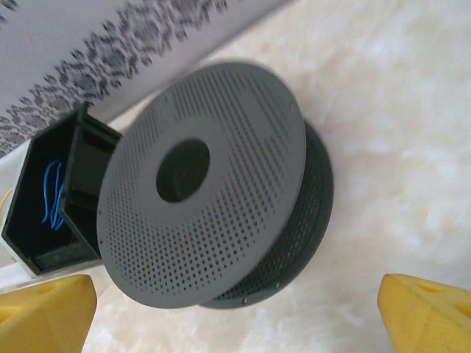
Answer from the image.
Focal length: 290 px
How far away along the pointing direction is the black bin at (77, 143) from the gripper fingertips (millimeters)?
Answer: 232 millimeters.
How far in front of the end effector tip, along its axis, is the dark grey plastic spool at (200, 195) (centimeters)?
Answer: 11.0 centimeters.
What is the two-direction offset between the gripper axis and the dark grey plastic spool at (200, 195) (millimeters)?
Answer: Left by 25 millimeters, then down by 26 millimeters.
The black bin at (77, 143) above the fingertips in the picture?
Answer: Yes.
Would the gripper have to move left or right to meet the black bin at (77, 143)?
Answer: Left.
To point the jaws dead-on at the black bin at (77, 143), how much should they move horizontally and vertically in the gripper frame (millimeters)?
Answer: Left by 172 millimeters, then down by 28 millimeters.
